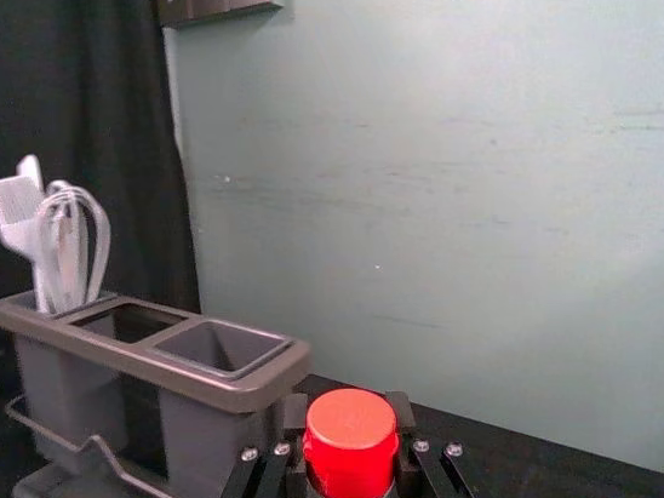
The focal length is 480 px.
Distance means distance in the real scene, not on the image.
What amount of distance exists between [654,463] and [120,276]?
0.942 m

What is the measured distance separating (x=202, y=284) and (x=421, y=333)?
0.488m

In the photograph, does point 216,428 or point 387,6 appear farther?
point 387,6

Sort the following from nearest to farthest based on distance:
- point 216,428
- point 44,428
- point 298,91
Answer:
point 216,428, point 44,428, point 298,91

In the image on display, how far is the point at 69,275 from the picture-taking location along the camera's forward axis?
317 mm

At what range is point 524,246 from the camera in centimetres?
68.3

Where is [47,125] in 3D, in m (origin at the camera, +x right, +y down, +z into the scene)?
(-0.489, -0.213, 0.791)

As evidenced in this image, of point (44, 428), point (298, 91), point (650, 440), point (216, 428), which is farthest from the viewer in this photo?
point (298, 91)

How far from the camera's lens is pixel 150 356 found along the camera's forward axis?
243 mm

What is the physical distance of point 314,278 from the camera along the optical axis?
0.878m

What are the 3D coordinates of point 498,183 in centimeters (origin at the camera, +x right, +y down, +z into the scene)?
(23.4, -9.3, 67.8)

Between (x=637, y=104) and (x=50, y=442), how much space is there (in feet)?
2.255

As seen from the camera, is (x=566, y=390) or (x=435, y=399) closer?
(x=566, y=390)

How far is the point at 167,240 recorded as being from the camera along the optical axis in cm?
96.4

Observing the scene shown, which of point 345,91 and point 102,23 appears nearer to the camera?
point 345,91

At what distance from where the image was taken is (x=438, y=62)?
674 millimetres

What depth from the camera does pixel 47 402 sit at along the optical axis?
325 millimetres

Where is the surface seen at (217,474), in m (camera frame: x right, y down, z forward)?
(-0.060, 0.118, 0.249)

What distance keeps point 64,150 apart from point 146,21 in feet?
0.907

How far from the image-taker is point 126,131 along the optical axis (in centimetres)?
87.4

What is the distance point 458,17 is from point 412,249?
0.343 meters

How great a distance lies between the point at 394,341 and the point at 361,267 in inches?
5.47

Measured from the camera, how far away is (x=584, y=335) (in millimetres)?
673
